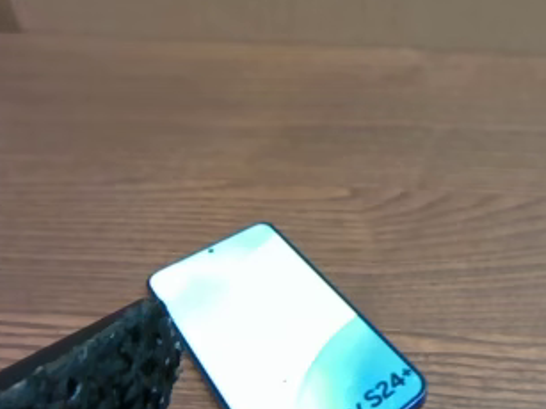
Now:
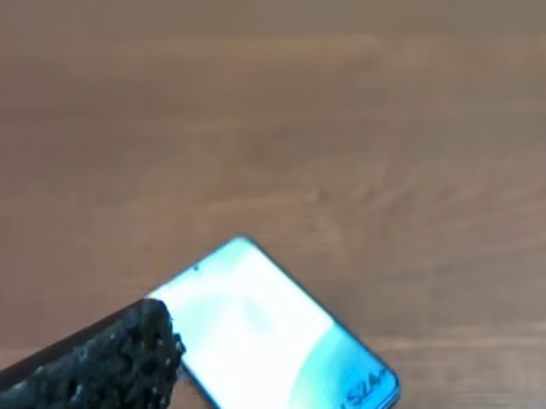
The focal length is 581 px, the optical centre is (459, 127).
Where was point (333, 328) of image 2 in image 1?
[355, 322]
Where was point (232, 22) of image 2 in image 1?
[275, 29]
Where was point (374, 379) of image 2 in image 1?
[397, 381]
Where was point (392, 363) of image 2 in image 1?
[418, 366]
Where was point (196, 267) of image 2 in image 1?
[212, 249]
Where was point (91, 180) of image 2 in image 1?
[115, 160]
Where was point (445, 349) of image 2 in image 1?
[479, 357]
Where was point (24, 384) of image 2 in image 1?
on the gripper
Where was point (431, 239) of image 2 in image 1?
[467, 243]
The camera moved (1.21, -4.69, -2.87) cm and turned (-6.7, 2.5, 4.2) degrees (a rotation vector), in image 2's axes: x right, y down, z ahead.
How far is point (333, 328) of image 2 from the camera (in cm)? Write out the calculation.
In image 1: (355, 322)
Lens distortion: small
Without the rotation = (355, 322) rotated by (6.7, -2.5, -4.2) degrees = (344, 258)
Disparity in y = 258 - 328 = -70 px
Pixels from centre = 258 - 127 = 131 px
Depth = (focal length * move down - pixels from centre * move ahead) / disparity = (581 * (-4.69) - 131 * (-2.87)) / (-70) = (-2724.89 - (-375.97)) / (-70) = -2348.92 / (-70) = 33.6 cm
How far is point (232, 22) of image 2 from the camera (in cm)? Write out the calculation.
In image 1: (275, 29)
Lens distortion: small
Without the rotation = (275, 29) rotated by (6.7, -2.5, -4.2) degrees = (232, -29)
Disparity in y = -29 - 22 = -51 px
Pixels from centre = -29 - 127 = -156 px
Depth = (focal length * move down - pixels from centre * move ahead) / disparity = (581 * (-4.69) - (-156) * (-2.87)) / (-51) = (-2724.89 - 447.72) / (-51) = -3172.61 / (-51) = 62.2 cm
